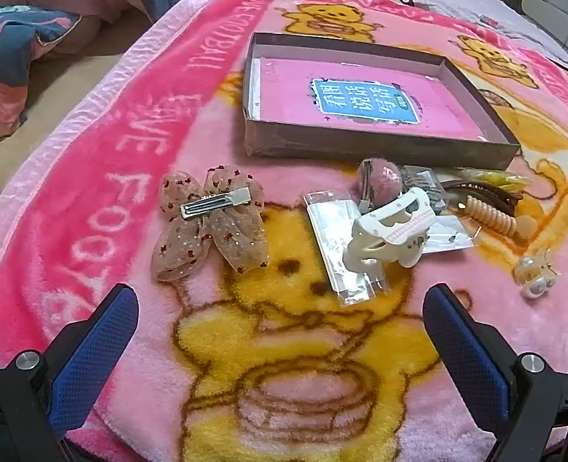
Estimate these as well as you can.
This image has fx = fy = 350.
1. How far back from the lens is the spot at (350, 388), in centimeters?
It's roughly 20.5 cm from the lens.
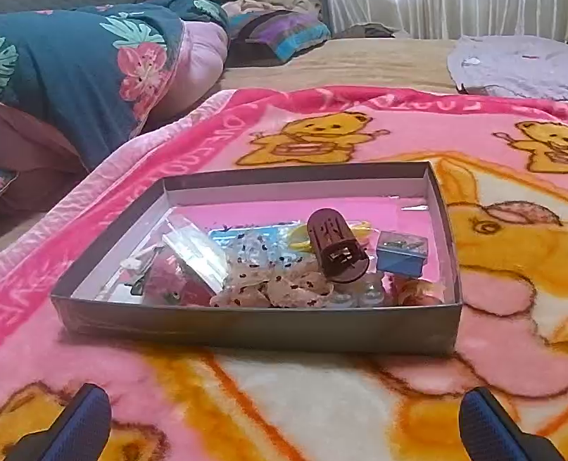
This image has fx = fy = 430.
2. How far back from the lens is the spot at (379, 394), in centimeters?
It's roughly 23.5 cm from the lens.
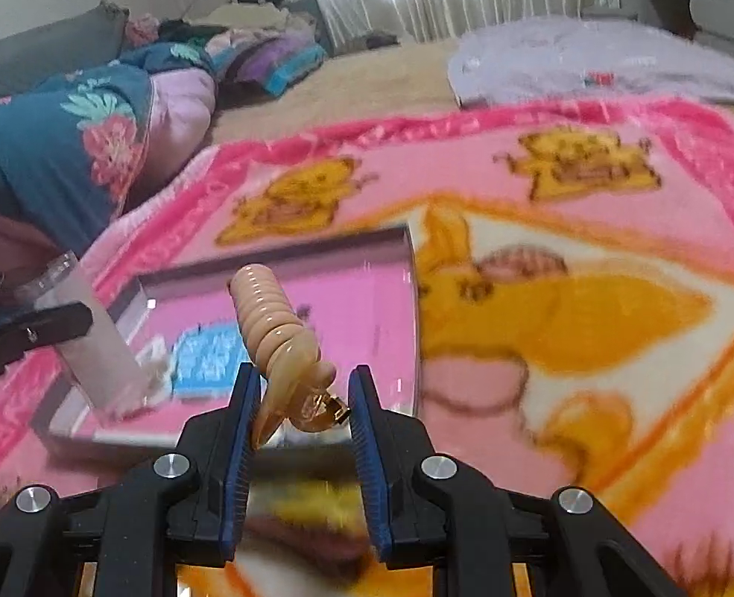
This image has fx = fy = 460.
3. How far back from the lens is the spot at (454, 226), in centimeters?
It's roughly 45.8 cm from the lens.
